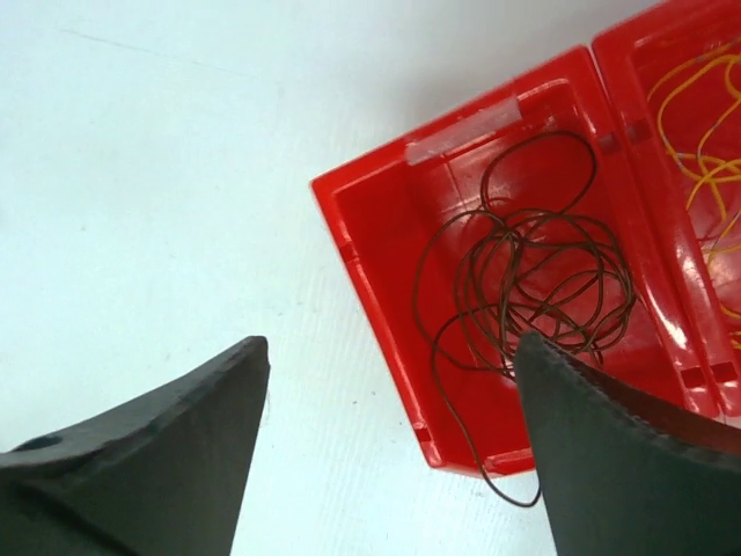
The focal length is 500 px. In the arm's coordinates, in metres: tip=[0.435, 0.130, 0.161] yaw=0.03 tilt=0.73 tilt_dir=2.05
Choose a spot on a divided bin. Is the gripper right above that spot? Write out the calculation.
Divided bin: at (389, 197)
Spot straight below the gripper: (486, 260)
Offset right in the image: about -0.034 m
Offset up in the image: about 0.036 m
Image right, in the arm's axes = (cos(yaw), sin(yaw)) = (cos(0.03), sin(0.03)) = (1.000, 0.030)
Image up, in the arm's axes = (-sin(yaw), cos(yaw)) = (-0.030, 1.000)
Move = offset right * image right + offset up * image up = -0.034 * (1.000, 0.030) + 0.036 * (-0.030, 1.000) = (-0.035, 0.035) m
Goal = tip + move = (0.435, 0.130) + (-0.035, 0.035) = (0.400, 0.165) m
Length of the move = sqrt((-0.035)^2 + 0.035^2) = 0.049 m
Lined up (within 0.02 m)? 0.049 >= 0.02, so no
